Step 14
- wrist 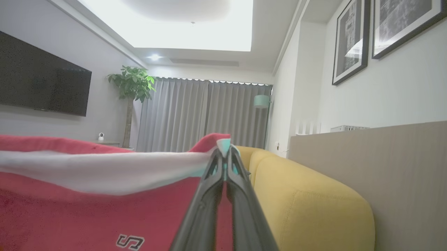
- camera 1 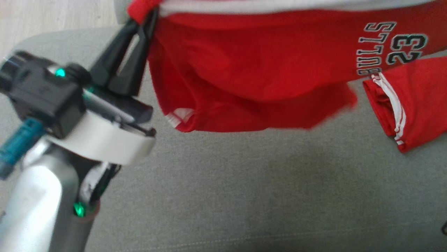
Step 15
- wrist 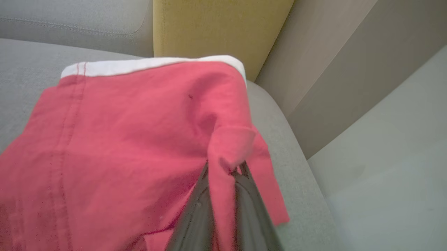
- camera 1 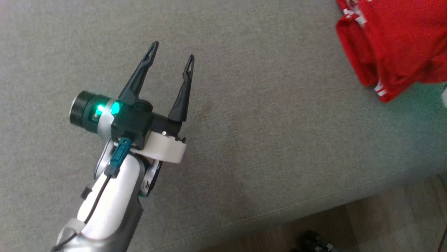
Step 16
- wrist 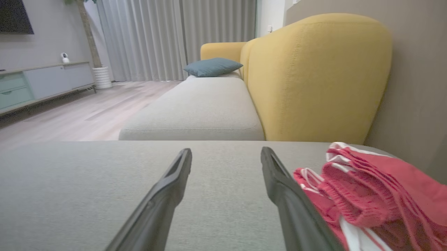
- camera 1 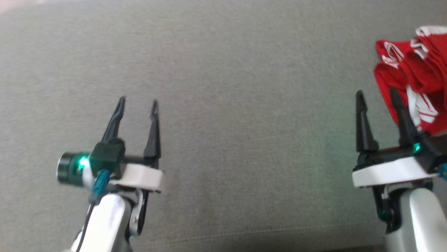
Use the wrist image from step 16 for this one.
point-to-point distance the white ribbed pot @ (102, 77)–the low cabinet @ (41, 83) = 1.11 m
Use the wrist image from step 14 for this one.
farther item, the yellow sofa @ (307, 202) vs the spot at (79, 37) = the spot at (79, 37)
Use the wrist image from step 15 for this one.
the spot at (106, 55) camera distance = 0.31 m
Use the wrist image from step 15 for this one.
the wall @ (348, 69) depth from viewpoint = 0.32 m
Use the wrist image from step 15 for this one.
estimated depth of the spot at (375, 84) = 0.35 m
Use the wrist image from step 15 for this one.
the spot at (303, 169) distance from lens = 0.28 m
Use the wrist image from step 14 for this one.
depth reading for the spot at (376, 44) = 0.95 m
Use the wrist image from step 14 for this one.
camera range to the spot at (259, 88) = 3.91 m
